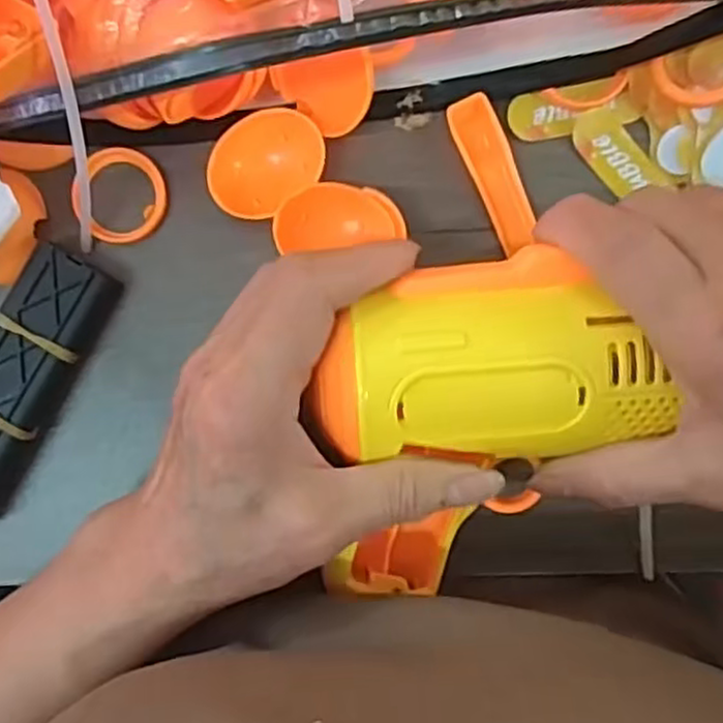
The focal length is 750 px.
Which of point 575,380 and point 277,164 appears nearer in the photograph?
point 575,380

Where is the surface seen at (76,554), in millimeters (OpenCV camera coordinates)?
(-95, 65, 240)

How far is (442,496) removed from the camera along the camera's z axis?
227 millimetres

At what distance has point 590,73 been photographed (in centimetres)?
29.0

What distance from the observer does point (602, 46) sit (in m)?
0.283

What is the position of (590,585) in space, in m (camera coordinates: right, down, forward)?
(0.090, 0.090, 0.302)

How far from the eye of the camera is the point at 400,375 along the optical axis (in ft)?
0.719

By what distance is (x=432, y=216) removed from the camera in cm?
29.3

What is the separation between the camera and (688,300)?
0.667 feet

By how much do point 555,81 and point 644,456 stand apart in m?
0.145

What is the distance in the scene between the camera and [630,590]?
0.993 ft

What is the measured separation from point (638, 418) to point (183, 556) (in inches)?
5.53

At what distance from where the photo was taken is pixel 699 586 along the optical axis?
1.337 ft

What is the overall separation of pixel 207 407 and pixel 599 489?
0.121 m

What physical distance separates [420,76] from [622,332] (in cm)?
12.8

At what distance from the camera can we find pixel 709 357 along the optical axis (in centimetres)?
20.1

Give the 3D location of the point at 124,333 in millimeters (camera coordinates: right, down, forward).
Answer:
(-93, -10, 290)

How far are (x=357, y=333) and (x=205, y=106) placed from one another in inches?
4.54

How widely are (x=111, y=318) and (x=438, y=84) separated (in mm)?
151
